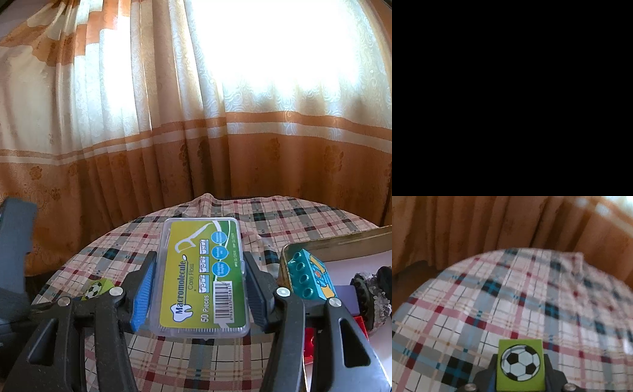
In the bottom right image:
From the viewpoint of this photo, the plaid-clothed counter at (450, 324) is 5.3 in away.
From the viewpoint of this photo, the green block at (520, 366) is 3.5 in away.
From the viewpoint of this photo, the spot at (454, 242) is 31.2 in away.
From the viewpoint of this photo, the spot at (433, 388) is 3.5 in away.
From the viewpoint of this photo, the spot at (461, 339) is 5.0 in away.
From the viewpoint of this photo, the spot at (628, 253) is 15.1 in away.
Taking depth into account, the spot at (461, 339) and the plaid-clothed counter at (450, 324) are 0.8 in apart.
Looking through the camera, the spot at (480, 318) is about 5.9 in away.
